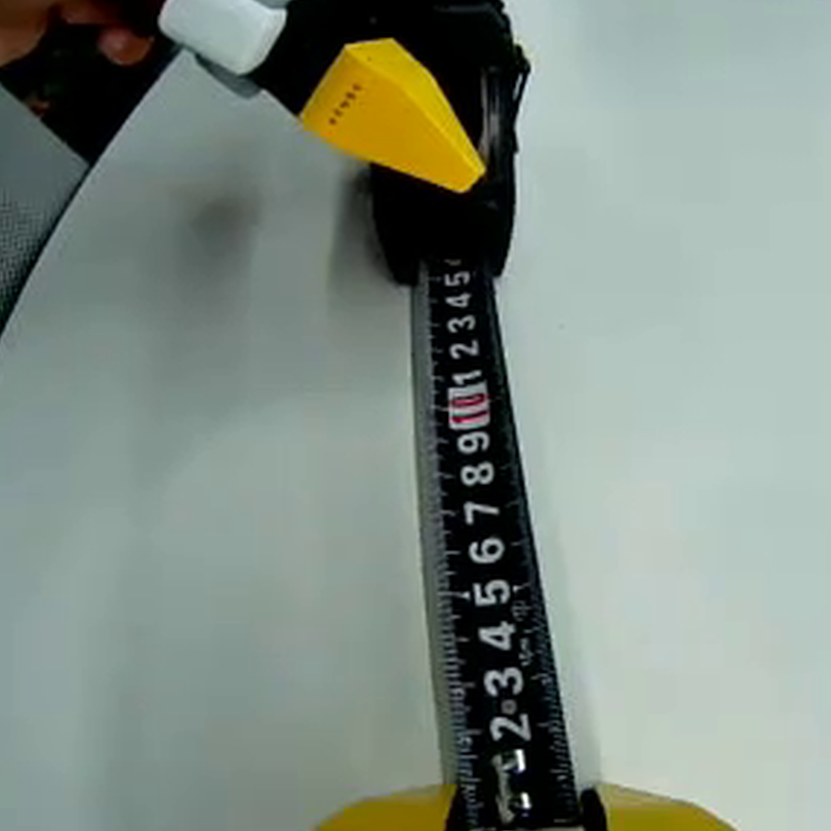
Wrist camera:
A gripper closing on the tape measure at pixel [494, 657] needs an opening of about 2.4 cm.
